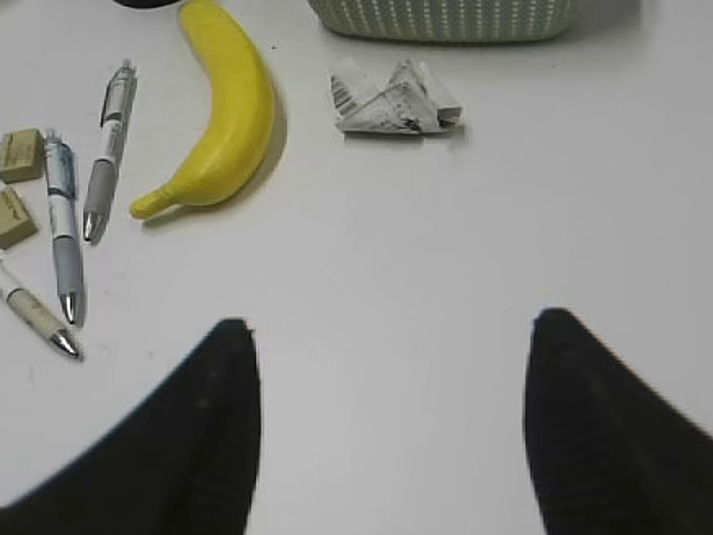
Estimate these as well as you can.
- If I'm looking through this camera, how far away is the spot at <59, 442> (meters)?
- I'd estimate 0.385 m.
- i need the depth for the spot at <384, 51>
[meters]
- About 0.508 m.
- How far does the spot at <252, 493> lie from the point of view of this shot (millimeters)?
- I'd say 121 mm.
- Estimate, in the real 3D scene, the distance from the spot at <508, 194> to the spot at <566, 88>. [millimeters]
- Estimated: 89 mm.
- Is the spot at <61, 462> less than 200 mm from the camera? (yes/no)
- no
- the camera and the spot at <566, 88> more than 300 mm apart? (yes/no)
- yes
